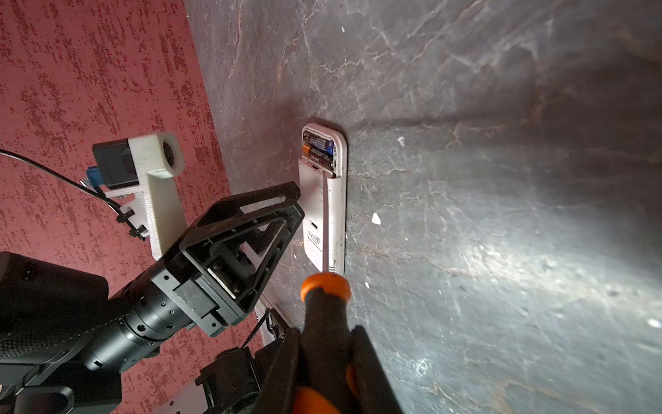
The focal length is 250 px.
- Which sits further from the lens, the surface at 54,84 or the surface at 266,405? Use a full sentence.
- For the surface at 266,405 versus the surface at 54,84, the deeper object is the surface at 54,84.
- Of the two, the surface at 81,195 and the surface at 614,287, which one is farther back? Use a full sentence.
- Between the surface at 81,195 and the surface at 614,287, the more distant from the lens is the surface at 81,195.
- How much is the distance from the surface at 532,114 to the surface at 63,213? Use a full sentence.
- A straight line from the surface at 532,114 to the surface at 63,213 would be 73.4 cm long.
